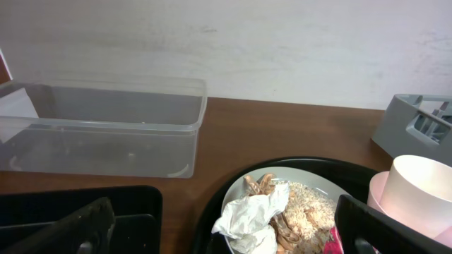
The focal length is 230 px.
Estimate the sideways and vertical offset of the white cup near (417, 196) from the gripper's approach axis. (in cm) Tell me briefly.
You'd move 19.8 centimeters to the right and 9.6 centimeters down.
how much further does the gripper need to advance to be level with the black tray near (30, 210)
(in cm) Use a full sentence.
In the pointing direction, the distance still to close between the jaws and the black tray near (30, 210) is 11.3 centimeters.
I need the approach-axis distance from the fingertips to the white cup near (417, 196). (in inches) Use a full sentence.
In the gripper's forward direction, the gap from the tips to the white cup near (417, 196) measures 4.3 inches.
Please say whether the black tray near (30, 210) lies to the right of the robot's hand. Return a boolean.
False
